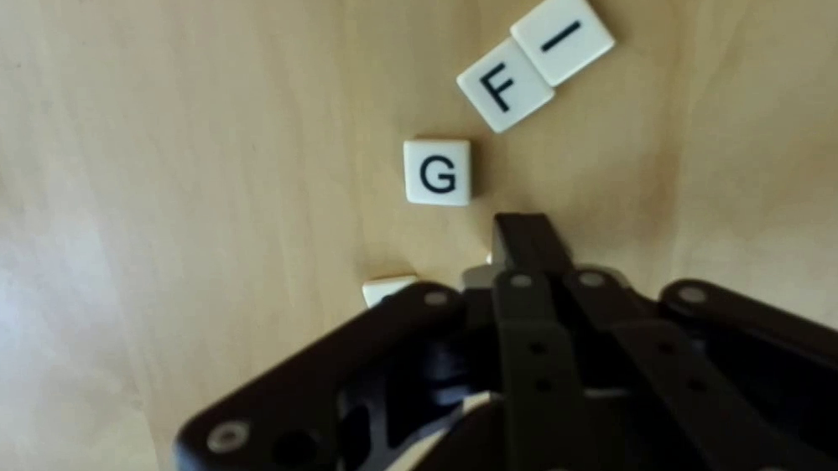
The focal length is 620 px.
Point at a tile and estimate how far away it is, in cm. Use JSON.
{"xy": [561, 33], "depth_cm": 14.8}
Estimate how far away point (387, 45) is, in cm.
16.6
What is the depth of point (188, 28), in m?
0.18
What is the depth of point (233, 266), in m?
0.21
